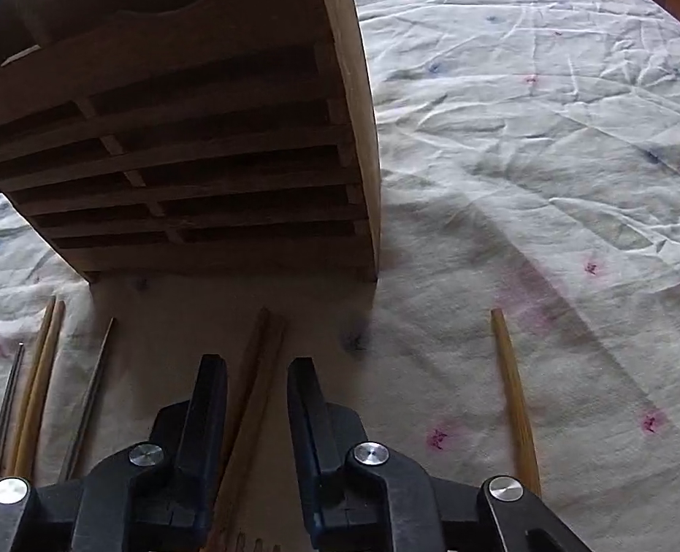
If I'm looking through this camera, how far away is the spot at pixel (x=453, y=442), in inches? Estimated at 5.1 inches.
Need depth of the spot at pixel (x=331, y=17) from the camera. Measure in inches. The spot at pixel (x=331, y=17) sits about 3.5 inches away.
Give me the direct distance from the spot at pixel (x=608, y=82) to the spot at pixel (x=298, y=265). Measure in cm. Best guess: 20.9 centimetres.
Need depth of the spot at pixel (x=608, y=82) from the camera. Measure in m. 0.210 metres or so.
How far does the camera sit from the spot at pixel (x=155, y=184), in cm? About 13.4 centimetres.
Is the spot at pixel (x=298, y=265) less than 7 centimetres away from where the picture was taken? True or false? False
